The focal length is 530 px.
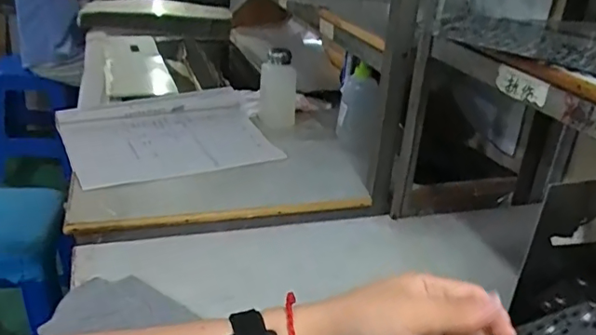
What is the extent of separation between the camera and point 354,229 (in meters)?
0.640

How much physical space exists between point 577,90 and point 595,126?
0.101ft

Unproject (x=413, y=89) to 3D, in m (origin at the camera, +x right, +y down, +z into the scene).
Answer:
(0.134, -0.091, 0.620)

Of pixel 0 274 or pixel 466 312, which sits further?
pixel 0 274

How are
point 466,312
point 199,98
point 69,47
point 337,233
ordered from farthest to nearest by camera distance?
point 69,47 → point 199,98 → point 337,233 → point 466,312

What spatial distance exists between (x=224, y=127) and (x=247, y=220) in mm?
294

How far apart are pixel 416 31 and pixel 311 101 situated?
44.3 centimetres

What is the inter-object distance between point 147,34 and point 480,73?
33.60 inches

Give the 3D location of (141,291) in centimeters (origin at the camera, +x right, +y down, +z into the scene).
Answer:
(-14.9, 11.8, 50.4)

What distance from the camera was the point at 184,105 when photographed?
88.2 cm

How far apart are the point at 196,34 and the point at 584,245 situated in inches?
41.29

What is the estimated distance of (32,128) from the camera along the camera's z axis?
2006 millimetres

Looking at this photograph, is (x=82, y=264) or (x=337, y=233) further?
(x=337, y=233)

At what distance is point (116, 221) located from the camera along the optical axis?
0.605 meters

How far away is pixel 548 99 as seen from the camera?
0.437 m

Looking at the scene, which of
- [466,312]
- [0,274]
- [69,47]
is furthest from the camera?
[69,47]

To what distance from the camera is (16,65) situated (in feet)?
5.952

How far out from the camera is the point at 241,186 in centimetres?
74.2

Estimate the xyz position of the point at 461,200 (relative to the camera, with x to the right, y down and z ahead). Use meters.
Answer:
(0.241, 0.049, 0.782)

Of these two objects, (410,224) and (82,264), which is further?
(410,224)

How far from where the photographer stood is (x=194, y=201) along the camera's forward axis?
2.344 ft

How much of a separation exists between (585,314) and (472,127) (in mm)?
646

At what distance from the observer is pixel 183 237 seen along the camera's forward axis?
602 millimetres
